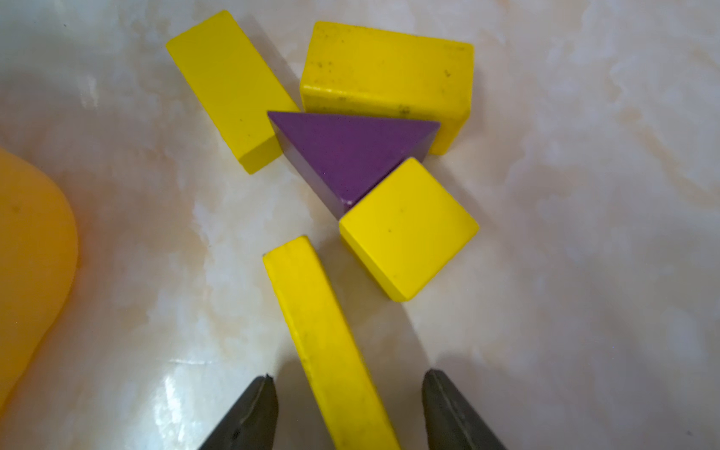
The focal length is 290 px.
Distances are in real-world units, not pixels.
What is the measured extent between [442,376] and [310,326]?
0.046m

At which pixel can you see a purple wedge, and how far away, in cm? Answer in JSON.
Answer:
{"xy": [349, 154], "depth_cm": 9.1}

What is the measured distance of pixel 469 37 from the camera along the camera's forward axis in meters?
0.138

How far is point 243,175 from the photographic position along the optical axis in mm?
117

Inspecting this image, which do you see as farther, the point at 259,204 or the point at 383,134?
the point at 259,204

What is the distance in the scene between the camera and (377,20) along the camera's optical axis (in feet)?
0.454

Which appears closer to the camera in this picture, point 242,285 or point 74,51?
point 242,285

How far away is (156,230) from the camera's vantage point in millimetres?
110

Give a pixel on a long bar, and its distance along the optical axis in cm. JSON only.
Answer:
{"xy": [326, 335], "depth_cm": 7.7}

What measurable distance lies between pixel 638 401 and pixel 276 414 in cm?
12.4

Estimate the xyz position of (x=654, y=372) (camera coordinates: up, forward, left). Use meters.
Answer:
(-0.049, 0.106, -0.105)

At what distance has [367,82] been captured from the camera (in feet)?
0.319

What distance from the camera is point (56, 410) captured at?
94 mm

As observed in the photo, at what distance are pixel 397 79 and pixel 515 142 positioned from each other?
6.2 cm

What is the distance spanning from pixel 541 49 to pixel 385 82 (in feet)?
0.302

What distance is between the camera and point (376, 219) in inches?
3.34

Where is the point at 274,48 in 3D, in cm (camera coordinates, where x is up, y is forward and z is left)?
(7.6, 13.2, 4.0)

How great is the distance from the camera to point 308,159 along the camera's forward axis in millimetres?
90
